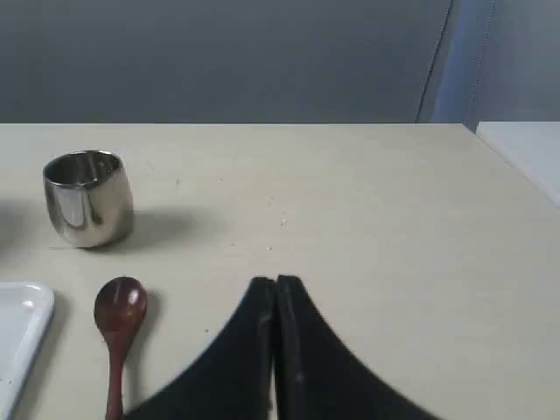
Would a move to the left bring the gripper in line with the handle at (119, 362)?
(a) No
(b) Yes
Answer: b
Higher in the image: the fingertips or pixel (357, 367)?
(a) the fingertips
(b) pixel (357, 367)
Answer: a
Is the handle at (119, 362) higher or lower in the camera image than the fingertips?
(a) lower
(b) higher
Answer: a
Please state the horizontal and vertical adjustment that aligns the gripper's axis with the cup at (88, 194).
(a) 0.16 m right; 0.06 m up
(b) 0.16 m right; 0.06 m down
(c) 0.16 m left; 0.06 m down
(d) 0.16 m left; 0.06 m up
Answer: c
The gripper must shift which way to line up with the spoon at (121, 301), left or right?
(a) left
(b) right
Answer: a
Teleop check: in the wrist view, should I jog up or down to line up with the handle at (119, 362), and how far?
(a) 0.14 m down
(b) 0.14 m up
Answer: a
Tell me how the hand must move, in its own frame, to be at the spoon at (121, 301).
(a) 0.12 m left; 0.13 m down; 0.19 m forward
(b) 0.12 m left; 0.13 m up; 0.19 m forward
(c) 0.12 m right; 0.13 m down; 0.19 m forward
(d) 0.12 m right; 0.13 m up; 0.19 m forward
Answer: a
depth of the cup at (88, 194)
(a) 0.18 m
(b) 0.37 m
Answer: b
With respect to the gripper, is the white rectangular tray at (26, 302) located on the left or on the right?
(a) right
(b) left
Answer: b
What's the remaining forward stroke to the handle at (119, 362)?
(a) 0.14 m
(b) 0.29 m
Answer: a
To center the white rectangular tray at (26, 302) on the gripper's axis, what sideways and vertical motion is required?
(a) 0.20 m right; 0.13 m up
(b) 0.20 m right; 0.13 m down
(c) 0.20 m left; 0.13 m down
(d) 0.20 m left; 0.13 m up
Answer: c
